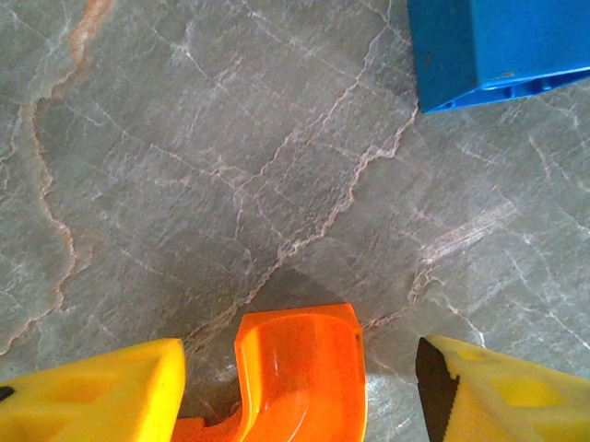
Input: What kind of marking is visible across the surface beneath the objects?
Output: Pale and brownish irregular veins
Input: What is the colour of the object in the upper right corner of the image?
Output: The object in the upper right corner is blue.
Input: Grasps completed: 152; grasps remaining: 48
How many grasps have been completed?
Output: A total of 152 grasps have been completed.
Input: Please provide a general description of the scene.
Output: A grey, stone-like surface fills most of the view, with a blue object at the upper right and a curved orange object at the bottom. Two yellow gripper fingers extend into the lower part of the image from either side.
